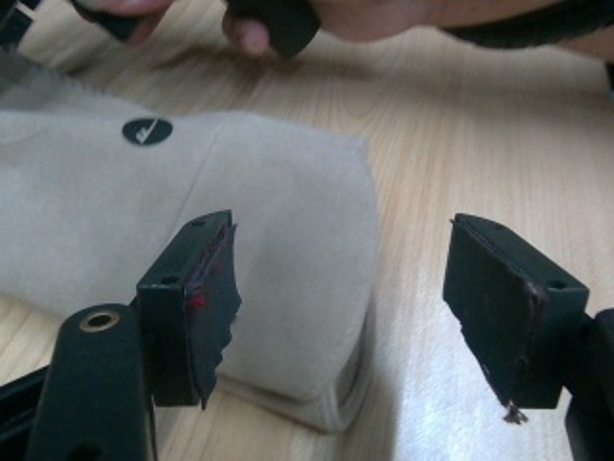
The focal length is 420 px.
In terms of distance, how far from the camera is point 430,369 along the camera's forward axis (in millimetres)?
126

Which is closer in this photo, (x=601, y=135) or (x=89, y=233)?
(x=89, y=233)

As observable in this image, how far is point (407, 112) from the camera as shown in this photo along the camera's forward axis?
0.20m

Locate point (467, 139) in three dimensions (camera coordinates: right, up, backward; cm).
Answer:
(7.3, 4.1, -18.9)

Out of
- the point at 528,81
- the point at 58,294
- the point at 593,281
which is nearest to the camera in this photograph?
the point at 58,294

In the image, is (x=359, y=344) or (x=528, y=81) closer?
(x=359, y=344)

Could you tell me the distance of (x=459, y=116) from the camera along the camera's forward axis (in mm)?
199

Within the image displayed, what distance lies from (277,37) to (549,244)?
0.452 feet

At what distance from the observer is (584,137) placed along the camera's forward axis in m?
0.20

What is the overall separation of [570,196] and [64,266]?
0.19 meters

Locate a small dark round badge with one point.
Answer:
(148,131)

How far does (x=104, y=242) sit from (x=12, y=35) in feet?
0.38

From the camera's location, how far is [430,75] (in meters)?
0.22

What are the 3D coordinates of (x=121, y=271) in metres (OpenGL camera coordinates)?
(-0.048, -0.011, -0.108)

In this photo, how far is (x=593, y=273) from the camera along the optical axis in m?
0.15

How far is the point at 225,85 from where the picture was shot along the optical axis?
0.20 m

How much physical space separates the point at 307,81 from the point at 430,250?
0.352ft

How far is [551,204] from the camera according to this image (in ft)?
0.56
